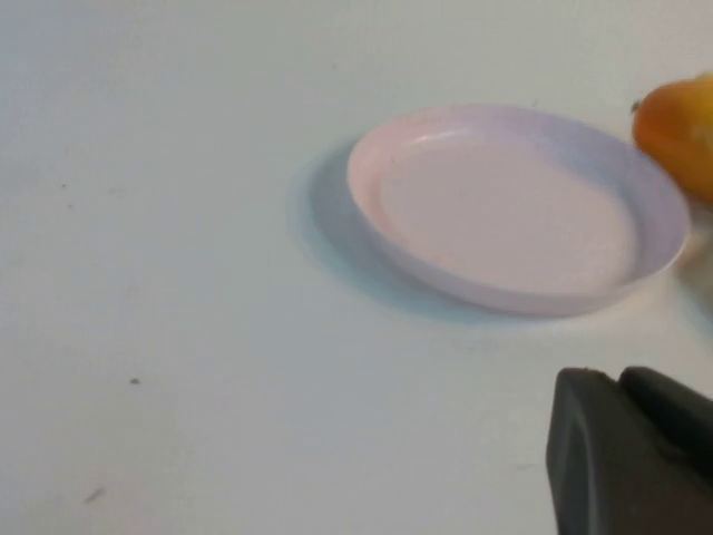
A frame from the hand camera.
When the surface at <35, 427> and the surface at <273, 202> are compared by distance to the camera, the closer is the surface at <35, 427>.
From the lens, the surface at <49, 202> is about 0.362 m away.
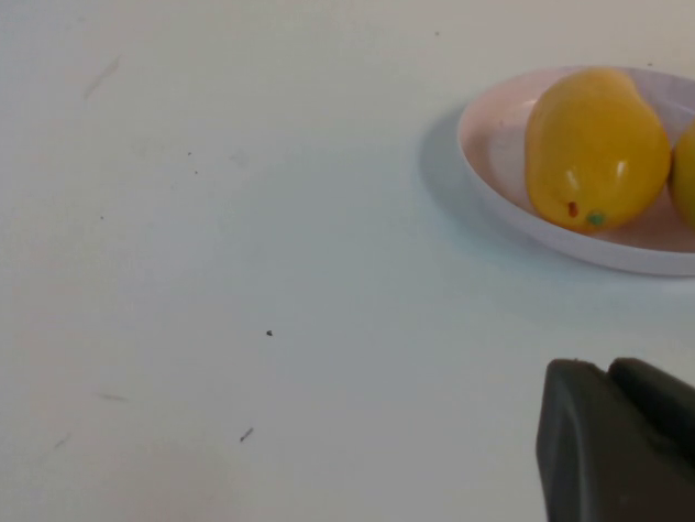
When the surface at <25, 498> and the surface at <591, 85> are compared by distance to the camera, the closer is the surface at <25, 498>.
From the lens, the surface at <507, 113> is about 0.414 m away.
